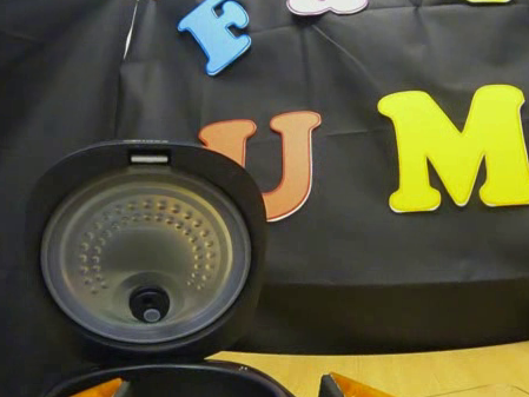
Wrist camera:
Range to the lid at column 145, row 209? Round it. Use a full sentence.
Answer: The lid at column 145, row 209 sits 31 centimeters from the camera.
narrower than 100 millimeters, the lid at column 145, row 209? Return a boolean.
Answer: False
